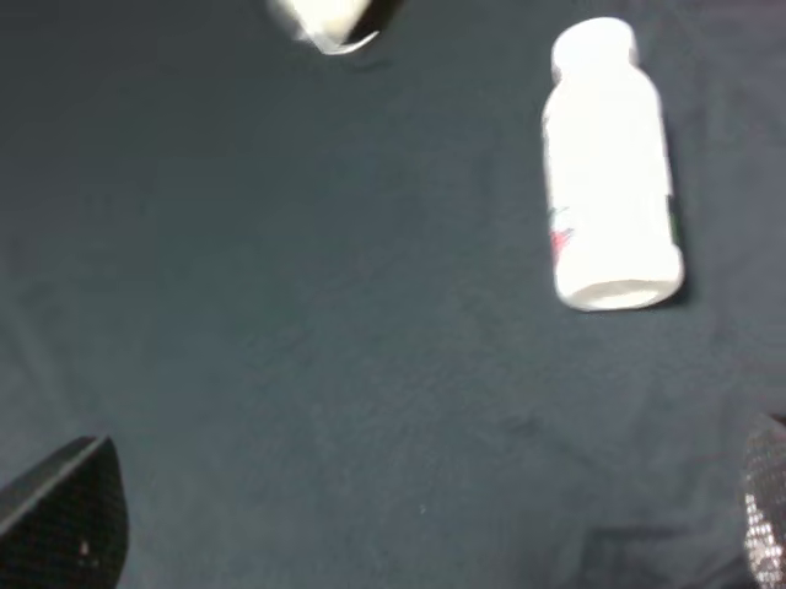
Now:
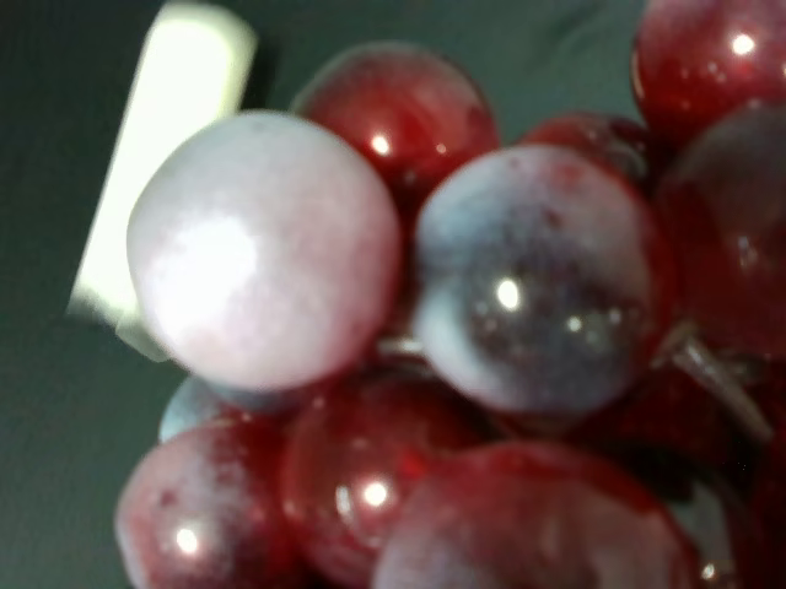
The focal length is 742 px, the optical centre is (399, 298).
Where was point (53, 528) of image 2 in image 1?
[202, 197]
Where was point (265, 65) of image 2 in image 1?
out of view
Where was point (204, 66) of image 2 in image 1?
out of view
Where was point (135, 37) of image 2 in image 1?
out of view
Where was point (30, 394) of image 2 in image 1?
[208, 98]
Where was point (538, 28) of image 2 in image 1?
out of view
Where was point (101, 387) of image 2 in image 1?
[265, 102]
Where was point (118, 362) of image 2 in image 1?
[282, 88]
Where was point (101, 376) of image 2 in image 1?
[267, 95]
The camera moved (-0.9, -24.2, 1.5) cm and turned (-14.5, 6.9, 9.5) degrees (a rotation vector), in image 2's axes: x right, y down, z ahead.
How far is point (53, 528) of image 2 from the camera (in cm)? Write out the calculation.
Same point in image 1: (202, 197)
Lens distortion: small
Corrected for the turn = (202, 197) rotated by (14.5, -6.9, -9.5) degrees = (53, 33)
Disparity in y = 33 - 528 = -495 px
Pixels from centre = 33 - 298 = -265 px
Depth = (focal length * move down - pixels from centre * move ahead) / disparity = (742 * (-24.2) - (-265) * 1.5) / (-495) = (-17956.4 - (-397.5)) / (-495) = -17558.9 / (-495) = 35.5 cm
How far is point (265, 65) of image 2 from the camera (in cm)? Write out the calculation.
Same point in image 1: out of view, so can't triangulate
Depth by eye: about 40.0 cm
